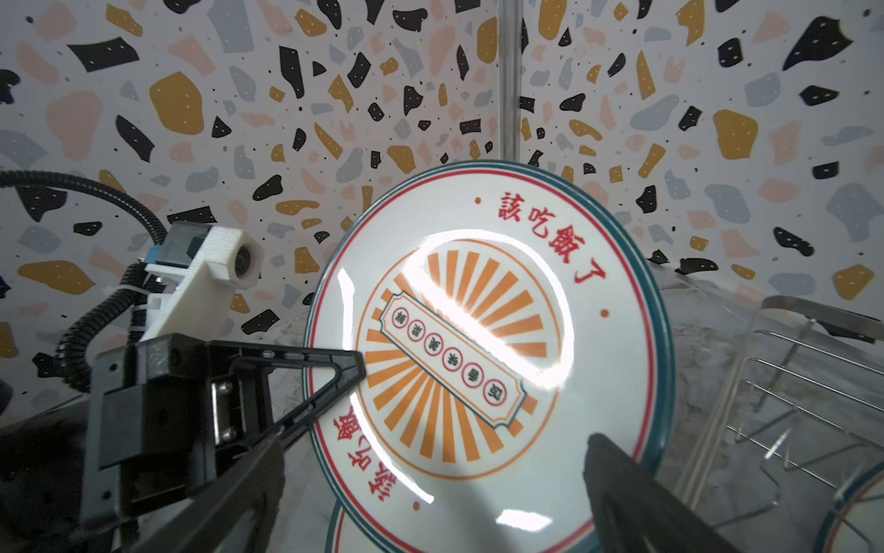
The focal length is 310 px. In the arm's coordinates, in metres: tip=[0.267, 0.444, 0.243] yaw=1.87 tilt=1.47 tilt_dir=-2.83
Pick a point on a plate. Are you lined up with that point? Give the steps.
Plate: at (489, 289)
Where the gripper would land if lowered vertically: (452, 541)
Gap right in the picture ≈ 0.029 m
Gap up in the picture ≈ 0.078 m
Picture right, in the arm's axes = (cos(yaw), sin(yaw)) = (cos(1.87), sin(1.87)) = (-0.295, 0.956)
Picture up, in the arm's axes = (-sin(yaw), cos(yaw)) = (-0.956, -0.295)
Move = gap right × picture right + gap up × picture up = 0.029 × (-0.295, 0.956) + 0.078 × (-0.956, -0.295) = (-0.083, 0.005) m
Goal = tip + move = (0.267, 0.444) + (-0.083, 0.005) = (0.184, 0.449) m
Length of the move = √((-0.083)² + 0.005²) = 0.083 m
Lined up (within 0.02 m)? 0.083 ≥ 0.02, so no
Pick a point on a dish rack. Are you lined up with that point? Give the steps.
Dish rack: at (790, 440)
Where the gripper would land if lowered vertically: (452, 541)
Gap right in the picture ≈ 0.303 m
Gap up in the picture ≈ 0.107 m
Picture right, in the arm's axes = (cos(yaw), sin(yaw)) = (cos(1.87), sin(1.87)) = (-0.295, 0.956)
Picture up, in the arm's axes = (-sin(yaw), cos(yaw)) = (-0.956, -0.295)
Move = gap right × picture right + gap up × picture up = 0.303 × (-0.295, 0.956) + 0.107 × (-0.956, -0.295) = (-0.192, 0.258) m
Goal = tip + move = (0.267, 0.444) + (-0.192, 0.258) = (0.075, 0.702) m
Length of the move = √((-0.192)² + 0.258²) = 0.322 m
Lined up (within 0.02 m)? 0.322 ≥ 0.02, so no
